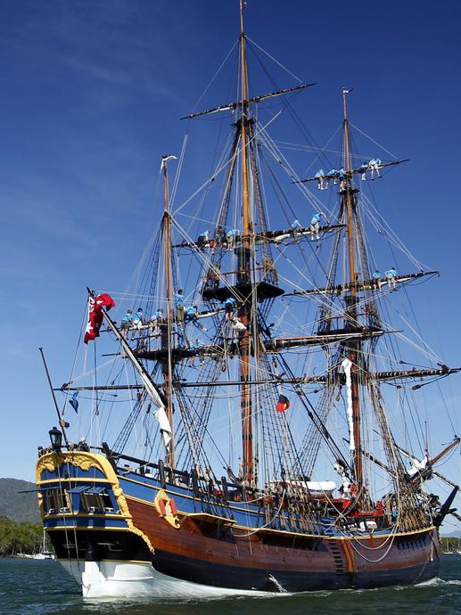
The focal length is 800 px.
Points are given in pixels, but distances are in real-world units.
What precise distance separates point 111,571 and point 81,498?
3340mm

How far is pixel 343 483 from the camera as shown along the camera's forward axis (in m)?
57.2

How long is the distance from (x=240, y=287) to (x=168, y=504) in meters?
19.9

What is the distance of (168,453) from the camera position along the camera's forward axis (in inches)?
1622

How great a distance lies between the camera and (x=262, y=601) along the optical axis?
3746 cm

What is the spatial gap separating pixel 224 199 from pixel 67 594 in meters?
27.0

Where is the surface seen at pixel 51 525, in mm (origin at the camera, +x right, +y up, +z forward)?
(-8041, -9780, 36543)

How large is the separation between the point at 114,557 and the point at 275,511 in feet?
32.7

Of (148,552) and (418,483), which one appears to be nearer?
(148,552)

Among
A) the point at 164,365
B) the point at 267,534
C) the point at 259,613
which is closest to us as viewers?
the point at 259,613

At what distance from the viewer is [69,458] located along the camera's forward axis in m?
36.0

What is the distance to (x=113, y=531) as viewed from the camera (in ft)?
114

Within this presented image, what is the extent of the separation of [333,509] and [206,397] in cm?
1092

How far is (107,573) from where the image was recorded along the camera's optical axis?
115 feet

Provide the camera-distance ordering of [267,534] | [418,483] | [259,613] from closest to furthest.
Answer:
[259,613] → [267,534] → [418,483]

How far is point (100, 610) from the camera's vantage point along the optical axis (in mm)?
33219

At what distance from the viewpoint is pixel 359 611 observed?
120 feet

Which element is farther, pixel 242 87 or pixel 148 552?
pixel 242 87

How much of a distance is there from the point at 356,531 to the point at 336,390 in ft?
57.8

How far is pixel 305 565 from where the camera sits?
141 ft

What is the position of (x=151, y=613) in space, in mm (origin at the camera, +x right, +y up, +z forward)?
(-3147, -12164, 32369)

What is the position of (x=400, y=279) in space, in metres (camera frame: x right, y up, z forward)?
(14.45, 2.38, 67.72)

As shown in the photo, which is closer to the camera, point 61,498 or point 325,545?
point 61,498
